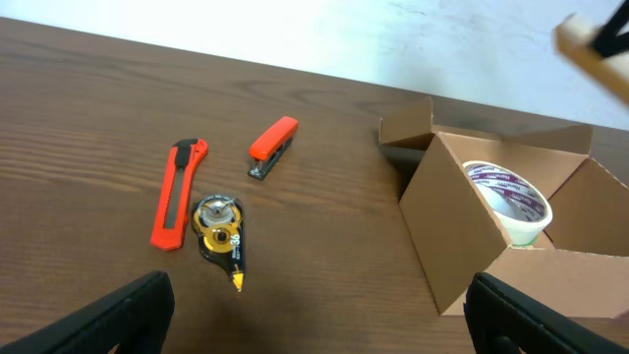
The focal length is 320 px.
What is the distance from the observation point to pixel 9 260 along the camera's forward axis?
230 mm

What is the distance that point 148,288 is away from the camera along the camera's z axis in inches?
3.29

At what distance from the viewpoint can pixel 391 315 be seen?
263 mm

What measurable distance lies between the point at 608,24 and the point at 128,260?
0.382 metres

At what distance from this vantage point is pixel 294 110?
47.9 cm

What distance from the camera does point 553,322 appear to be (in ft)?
0.212

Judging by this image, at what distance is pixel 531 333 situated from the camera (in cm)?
6.7

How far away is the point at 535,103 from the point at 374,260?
61.4 cm

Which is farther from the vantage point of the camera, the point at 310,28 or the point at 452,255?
the point at 310,28

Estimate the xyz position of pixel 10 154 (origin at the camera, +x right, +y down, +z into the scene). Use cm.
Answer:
(-29.3, -2.2, 30.2)

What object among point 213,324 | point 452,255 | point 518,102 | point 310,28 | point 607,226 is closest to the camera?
point 213,324

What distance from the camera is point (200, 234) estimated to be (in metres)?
0.273

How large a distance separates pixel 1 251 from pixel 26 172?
88 mm

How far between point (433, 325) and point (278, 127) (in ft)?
0.847

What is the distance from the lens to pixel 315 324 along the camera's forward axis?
0.243 m

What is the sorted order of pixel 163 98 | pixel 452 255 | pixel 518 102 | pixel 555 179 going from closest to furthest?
1. pixel 452 255
2. pixel 555 179
3. pixel 163 98
4. pixel 518 102

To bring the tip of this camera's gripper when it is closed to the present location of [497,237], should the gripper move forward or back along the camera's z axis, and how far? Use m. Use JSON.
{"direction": "forward", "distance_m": 0.120}

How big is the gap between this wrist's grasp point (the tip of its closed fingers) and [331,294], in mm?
182

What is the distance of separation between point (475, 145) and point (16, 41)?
63.3cm

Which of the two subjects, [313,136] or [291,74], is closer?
[313,136]

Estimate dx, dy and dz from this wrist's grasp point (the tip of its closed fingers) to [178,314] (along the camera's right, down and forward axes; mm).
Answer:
(-98, 64, 132)

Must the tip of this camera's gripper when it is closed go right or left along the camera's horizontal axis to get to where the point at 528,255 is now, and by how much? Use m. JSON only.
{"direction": "right", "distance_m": 0.145}

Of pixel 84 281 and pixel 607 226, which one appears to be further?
pixel 607 226

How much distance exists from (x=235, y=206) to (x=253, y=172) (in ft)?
0.189

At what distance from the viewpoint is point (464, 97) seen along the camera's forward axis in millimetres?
663

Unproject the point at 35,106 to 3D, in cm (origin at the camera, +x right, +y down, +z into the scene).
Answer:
(-32.1, -8.1, 36.1)

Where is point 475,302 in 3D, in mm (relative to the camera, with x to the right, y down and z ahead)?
(45, 35, 90)
